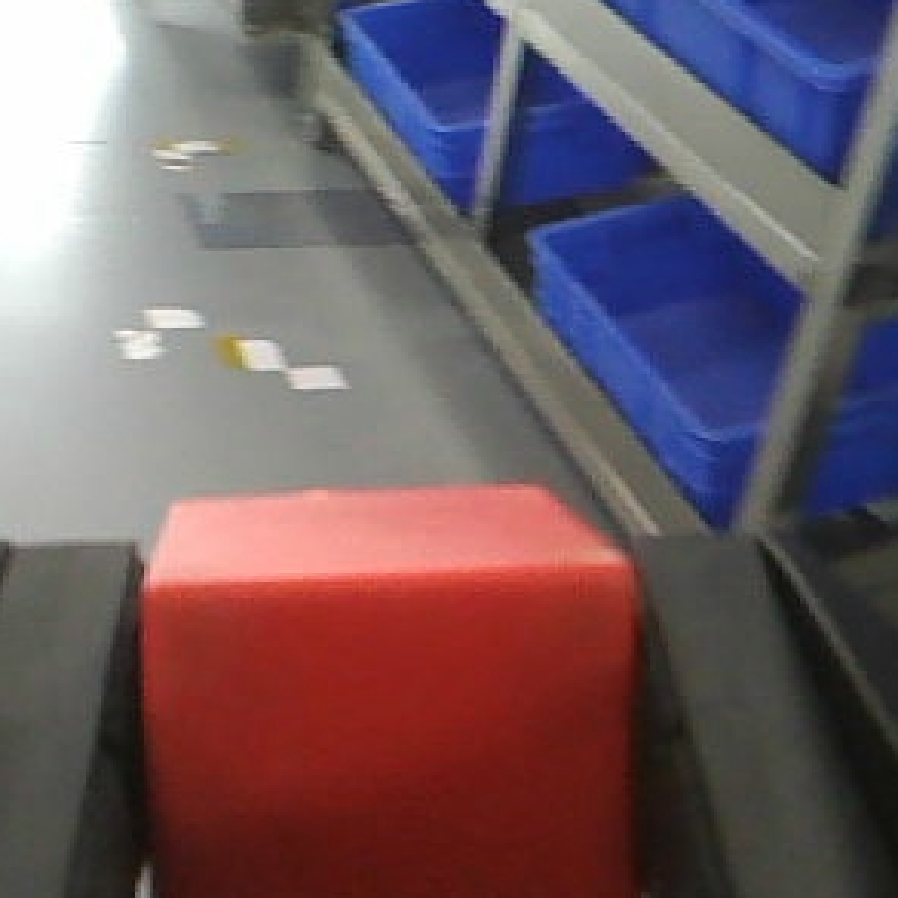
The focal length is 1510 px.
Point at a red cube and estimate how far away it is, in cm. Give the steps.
Position in the image: (393, 675)
Edges: (147, 756), (628, 749)
Apparent span = √((628 - 147)² + (756 - 749)²) = 481 px
Real span ≈ 3.3 cm
Distance from the camera = focal length · real span / apparent span = 1510 · 3.3 / 481 = 10.4 cm
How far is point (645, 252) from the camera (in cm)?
184.1
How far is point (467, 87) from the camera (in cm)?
235.7
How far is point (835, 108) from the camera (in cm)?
128.5
